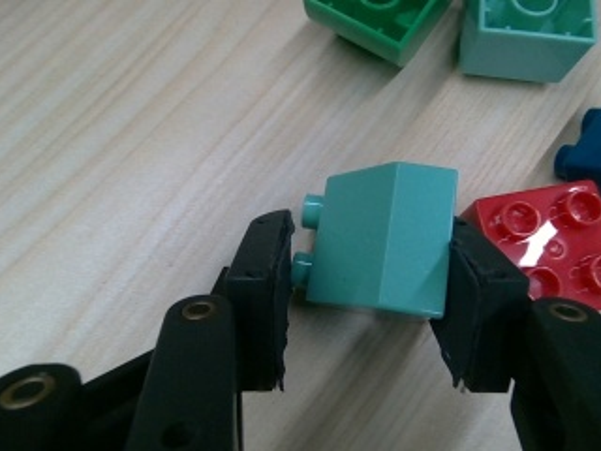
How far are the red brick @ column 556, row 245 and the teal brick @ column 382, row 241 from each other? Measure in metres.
Around 0.050 metres.
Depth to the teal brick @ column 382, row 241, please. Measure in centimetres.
Its depth is about 7.4 centimetres.
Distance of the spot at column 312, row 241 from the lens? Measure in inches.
That's 4.4 inches.
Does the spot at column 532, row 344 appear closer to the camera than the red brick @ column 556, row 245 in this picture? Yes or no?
yes
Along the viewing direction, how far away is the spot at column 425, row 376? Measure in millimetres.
About 106 millimetres.
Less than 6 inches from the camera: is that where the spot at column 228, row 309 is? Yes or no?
yes
